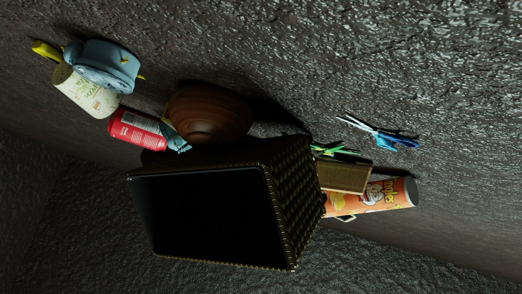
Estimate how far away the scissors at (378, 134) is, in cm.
55.4
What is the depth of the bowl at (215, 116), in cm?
63.2
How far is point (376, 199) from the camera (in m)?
0.774
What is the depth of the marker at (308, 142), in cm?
77.5
